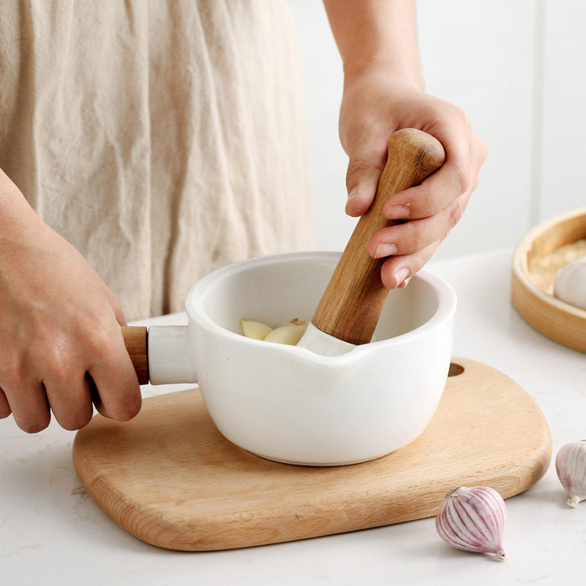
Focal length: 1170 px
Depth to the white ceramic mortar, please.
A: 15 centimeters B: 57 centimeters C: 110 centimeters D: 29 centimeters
B
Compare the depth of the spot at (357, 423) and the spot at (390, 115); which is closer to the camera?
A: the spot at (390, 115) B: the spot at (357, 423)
B
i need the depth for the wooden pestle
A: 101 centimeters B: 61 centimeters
B
